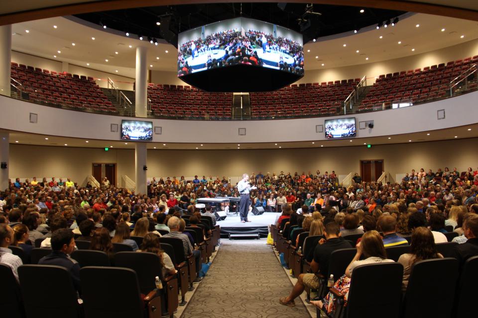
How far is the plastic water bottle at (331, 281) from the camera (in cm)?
368.6
